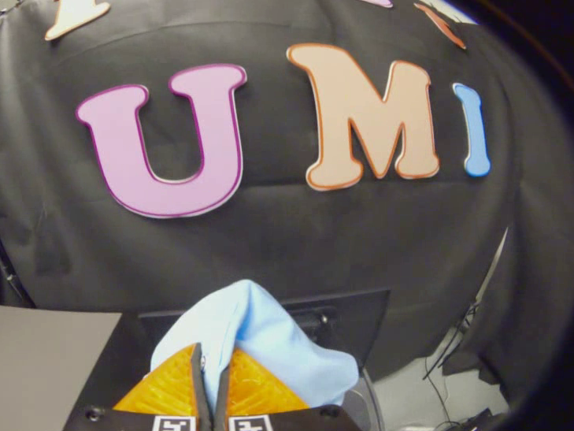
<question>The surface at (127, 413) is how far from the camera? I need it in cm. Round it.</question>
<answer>4 cm</answer>
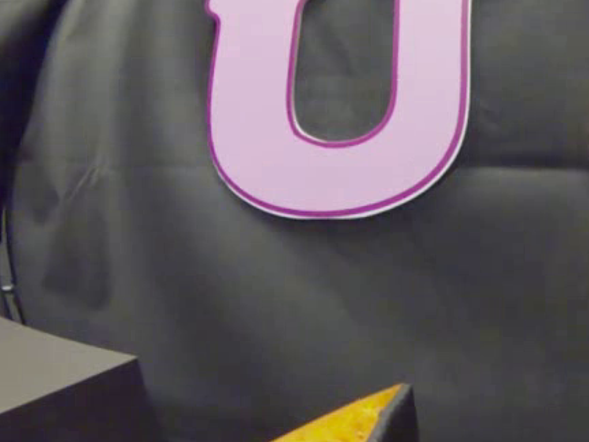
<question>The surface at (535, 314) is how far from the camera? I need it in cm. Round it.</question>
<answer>31 cm</answer>
